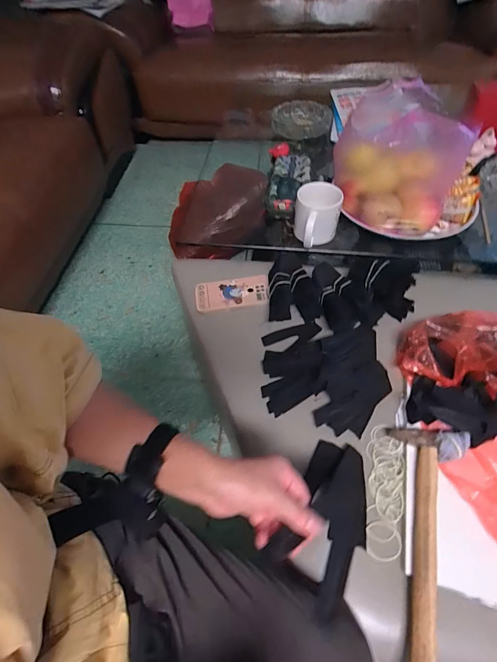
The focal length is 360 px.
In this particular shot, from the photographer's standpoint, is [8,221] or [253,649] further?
[8,221]

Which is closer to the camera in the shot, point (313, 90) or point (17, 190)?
point (17, 190)

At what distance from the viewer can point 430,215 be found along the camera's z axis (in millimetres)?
736

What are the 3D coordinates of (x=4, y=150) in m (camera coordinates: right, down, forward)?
(-0.752, -0.557, 1.069)

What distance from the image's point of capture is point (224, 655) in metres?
0.37

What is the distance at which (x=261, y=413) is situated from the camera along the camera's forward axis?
595 millimetres

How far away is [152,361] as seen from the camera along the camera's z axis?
107.7 centimetres

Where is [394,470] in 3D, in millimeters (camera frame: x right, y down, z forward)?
(215, 205, 533)

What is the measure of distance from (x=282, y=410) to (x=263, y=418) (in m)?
0.03

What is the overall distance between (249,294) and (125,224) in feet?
3.07

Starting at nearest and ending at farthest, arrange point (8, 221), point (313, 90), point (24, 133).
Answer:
point (8, 221), point (24, 133), point (313, 90)

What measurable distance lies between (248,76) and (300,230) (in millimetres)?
1202

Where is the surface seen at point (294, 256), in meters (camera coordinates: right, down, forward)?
(0.099, -0.161, 0.760)

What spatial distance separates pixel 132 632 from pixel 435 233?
0.82 meters

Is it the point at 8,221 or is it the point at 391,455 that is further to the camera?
the point at 8,221

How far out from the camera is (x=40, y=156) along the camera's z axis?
3.463ft

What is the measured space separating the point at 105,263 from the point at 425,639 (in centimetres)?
130.1

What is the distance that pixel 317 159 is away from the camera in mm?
1205

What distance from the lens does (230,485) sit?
0.34m

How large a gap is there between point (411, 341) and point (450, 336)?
6.3 centimetres

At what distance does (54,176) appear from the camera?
102.5cm

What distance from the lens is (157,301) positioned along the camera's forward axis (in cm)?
121.5

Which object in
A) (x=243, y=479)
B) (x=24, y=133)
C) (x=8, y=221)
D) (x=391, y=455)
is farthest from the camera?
(x=24, y=133)
